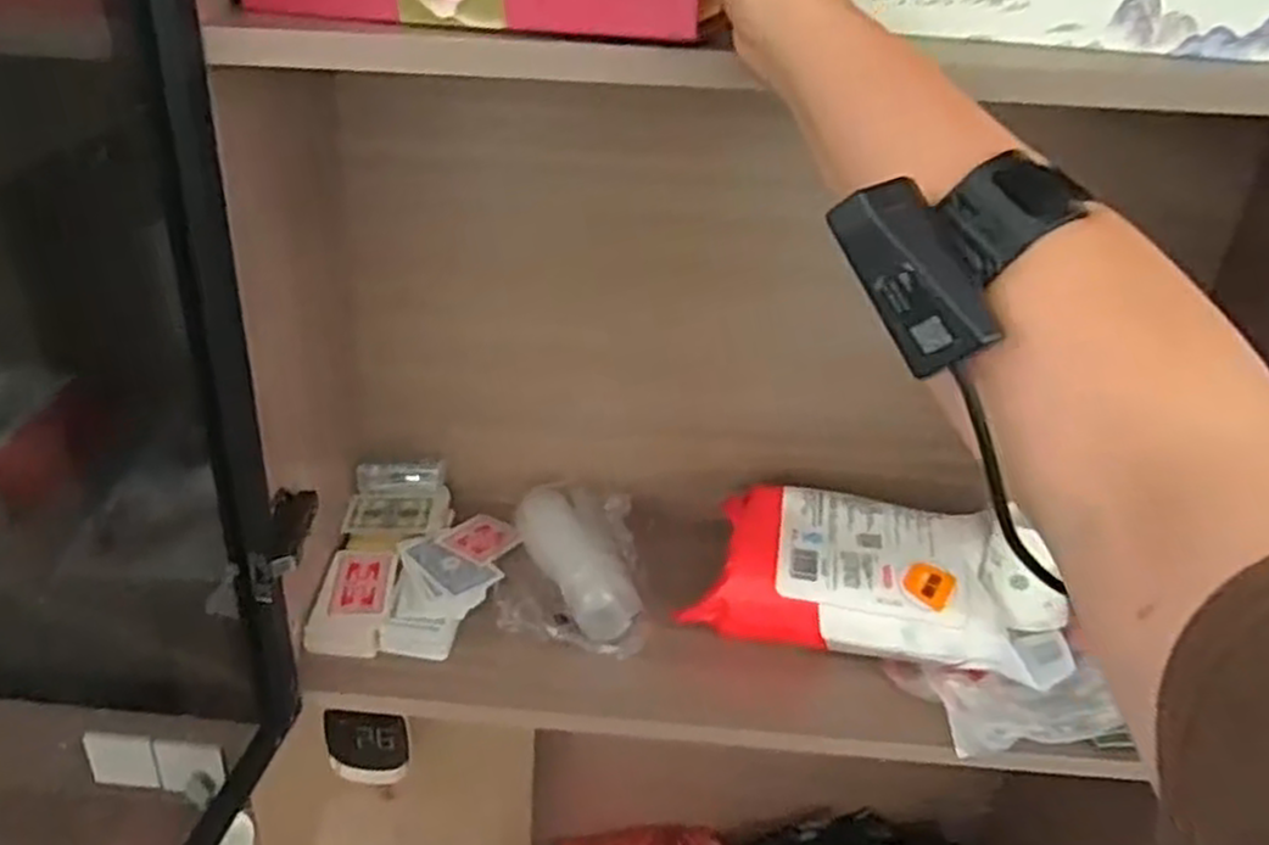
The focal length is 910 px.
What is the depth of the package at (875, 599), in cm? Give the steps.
Opposite edges: (683, 609), (1070, 674)
Real span ~ 32.8 cm
Span in pixels = sqrt((1070 - 683)**2 + (674 - 609)**2) = 392 px
Depth = focal length * real span / span in pixels = 910 * 32.8 / 392 = 76.1 cm
